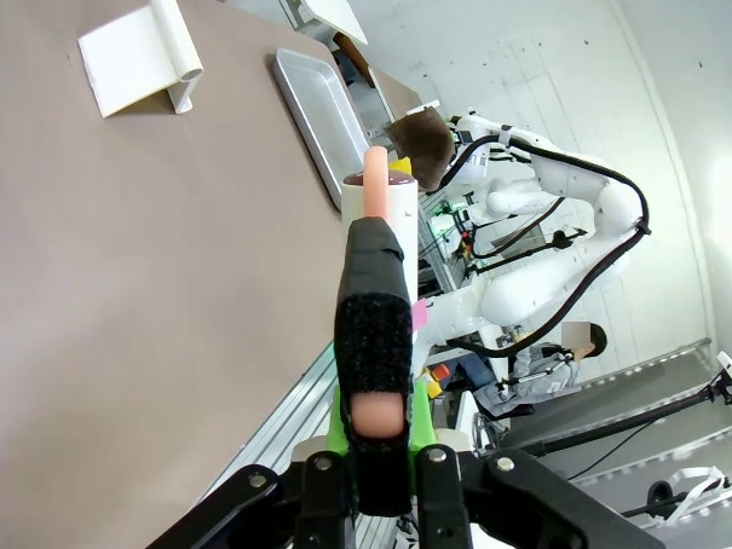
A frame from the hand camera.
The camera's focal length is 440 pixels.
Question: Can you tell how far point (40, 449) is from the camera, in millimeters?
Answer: 225 mm

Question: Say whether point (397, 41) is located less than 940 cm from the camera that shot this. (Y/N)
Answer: Y

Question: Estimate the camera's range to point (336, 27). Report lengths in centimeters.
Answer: 137.0 cm

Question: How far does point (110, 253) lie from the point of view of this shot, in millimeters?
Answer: 339 mm

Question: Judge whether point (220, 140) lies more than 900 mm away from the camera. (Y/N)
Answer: N

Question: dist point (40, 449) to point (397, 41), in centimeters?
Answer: 430.9 cm

